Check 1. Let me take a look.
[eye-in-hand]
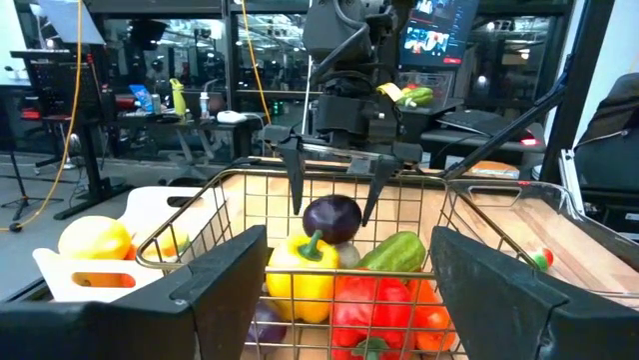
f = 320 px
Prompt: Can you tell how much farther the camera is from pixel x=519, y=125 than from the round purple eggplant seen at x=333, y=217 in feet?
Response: 1.3

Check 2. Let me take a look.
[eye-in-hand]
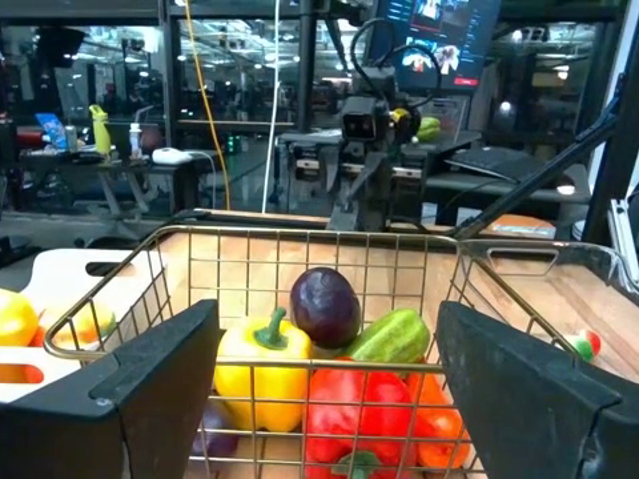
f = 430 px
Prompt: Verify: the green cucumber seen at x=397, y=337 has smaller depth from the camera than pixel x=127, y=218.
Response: yes

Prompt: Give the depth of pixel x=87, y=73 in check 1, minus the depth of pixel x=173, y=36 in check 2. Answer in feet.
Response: -3.7

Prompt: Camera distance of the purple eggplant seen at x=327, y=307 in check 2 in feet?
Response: 1.1

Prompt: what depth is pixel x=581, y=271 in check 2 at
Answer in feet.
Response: 2.4

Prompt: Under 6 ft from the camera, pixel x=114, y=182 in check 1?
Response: no

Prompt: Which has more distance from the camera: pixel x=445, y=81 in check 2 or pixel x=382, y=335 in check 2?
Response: pixel x=445, y=81 in check 2

